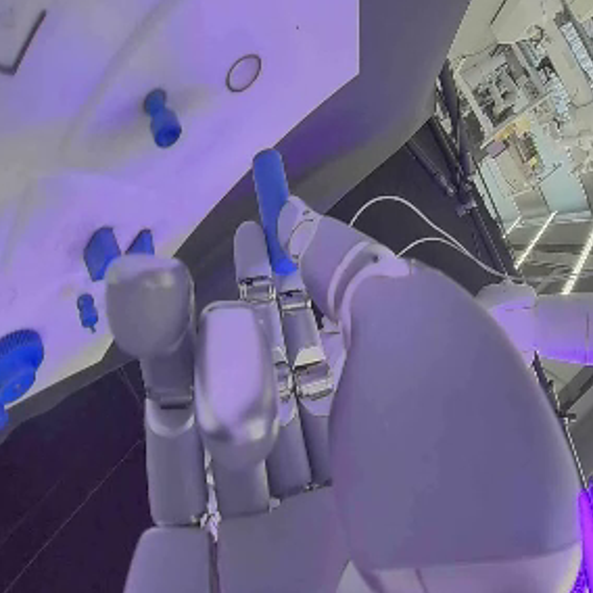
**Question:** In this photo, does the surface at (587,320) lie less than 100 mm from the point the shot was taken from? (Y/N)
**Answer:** N

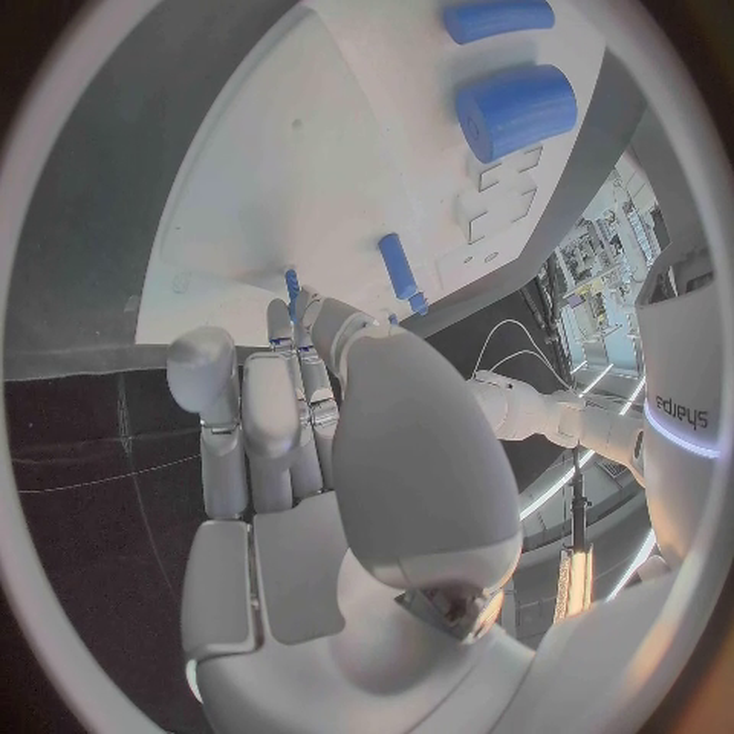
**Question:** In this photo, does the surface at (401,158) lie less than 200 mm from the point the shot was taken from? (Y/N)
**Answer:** Y

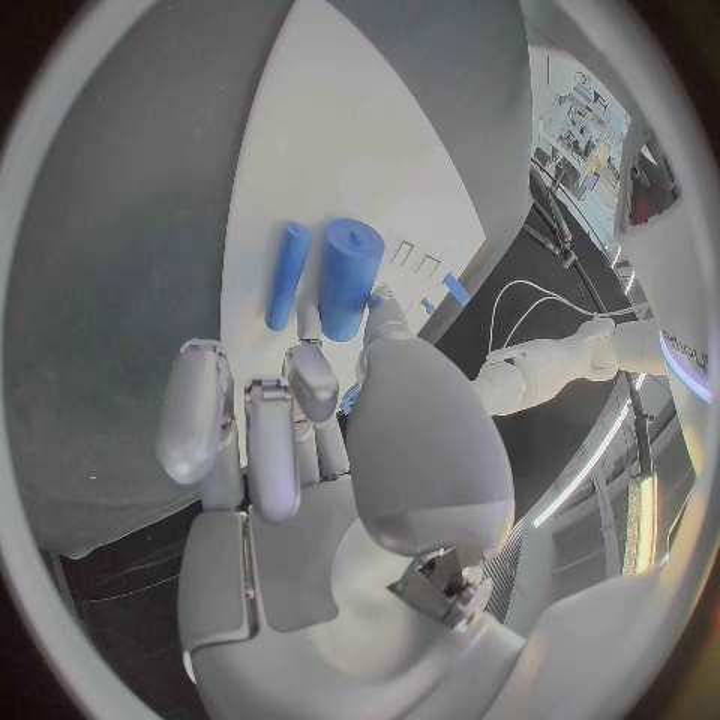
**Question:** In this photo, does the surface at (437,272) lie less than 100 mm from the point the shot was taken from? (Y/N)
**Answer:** N

